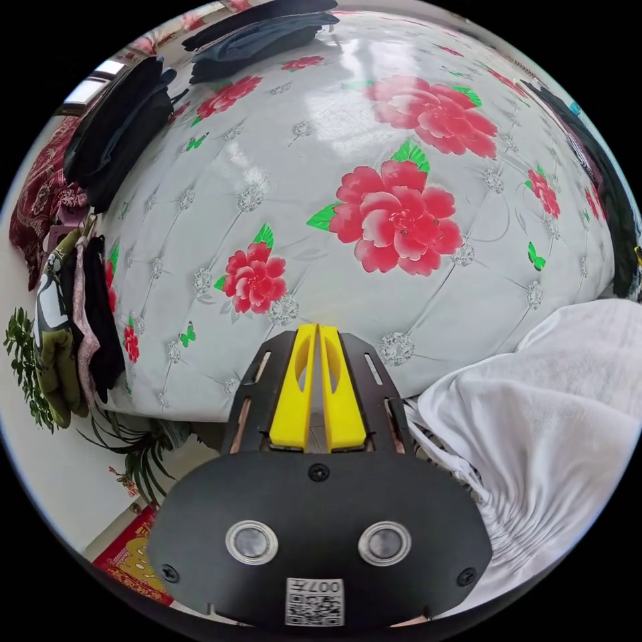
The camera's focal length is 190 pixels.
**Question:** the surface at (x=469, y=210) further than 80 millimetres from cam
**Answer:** Yes

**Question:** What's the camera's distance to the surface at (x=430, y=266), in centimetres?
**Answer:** 14.7 centimetres

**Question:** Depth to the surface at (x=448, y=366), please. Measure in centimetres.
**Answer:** 15.3 centimetres

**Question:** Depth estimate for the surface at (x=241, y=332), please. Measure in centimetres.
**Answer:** 18.9 centimetres

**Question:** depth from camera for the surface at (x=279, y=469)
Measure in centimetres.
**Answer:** 4.6 centimetres

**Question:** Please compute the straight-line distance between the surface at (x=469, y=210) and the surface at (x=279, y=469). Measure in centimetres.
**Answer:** 23.9 centimetres

